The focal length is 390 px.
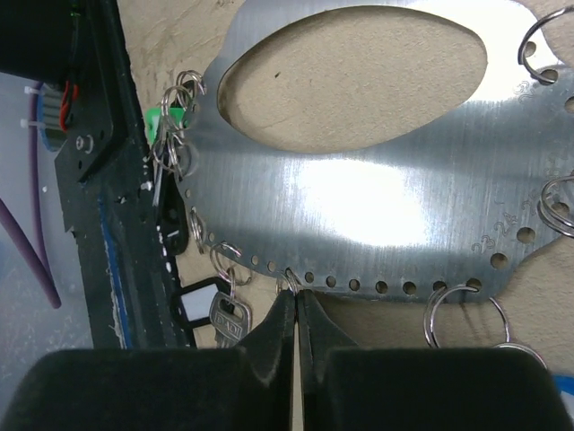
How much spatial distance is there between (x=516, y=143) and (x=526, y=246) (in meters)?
0.028

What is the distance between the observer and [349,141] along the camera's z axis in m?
0.142

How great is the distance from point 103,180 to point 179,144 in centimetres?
10.0

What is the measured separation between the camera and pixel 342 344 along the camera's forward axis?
0.088 m

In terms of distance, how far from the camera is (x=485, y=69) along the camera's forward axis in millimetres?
110

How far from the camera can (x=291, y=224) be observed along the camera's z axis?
0.504ft

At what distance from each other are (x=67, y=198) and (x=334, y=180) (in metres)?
0.257

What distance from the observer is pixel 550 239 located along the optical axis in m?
0.096

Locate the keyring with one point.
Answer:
(289,281)

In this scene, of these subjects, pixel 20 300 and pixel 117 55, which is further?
pixel 20 300

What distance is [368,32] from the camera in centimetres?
13.7

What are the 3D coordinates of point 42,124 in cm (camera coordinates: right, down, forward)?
(-21.8, -8.1, 35.5)

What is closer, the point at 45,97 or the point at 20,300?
the point at 45,97

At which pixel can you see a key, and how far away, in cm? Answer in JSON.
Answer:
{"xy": [227, 316], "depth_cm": 18.6}

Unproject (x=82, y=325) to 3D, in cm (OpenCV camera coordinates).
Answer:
(-15.1, 8.1, 29.2)

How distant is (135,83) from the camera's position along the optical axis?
255mm

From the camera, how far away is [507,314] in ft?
0.342

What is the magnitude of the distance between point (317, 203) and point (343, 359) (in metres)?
0.114

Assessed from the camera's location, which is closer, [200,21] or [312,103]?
[312,103]
